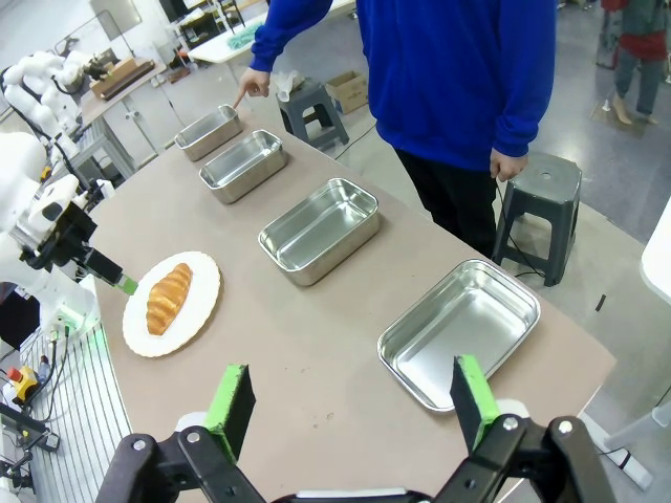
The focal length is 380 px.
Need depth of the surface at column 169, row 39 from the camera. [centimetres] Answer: Estimated at 402.8 centimeters.
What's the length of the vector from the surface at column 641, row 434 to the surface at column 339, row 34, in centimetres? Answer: Best guess: 417.0 centimeters.
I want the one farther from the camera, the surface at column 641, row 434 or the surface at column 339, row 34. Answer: It would be the surface at column 339, row 34.
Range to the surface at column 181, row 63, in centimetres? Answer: Close to 391.2 centimeters.
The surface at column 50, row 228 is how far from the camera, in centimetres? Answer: It's roughly 43.4 centimeters from the lens.
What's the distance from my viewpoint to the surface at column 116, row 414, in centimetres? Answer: Depth: 70.0 centimeters.
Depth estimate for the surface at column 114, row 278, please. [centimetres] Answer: 49.5 centimeters or so.
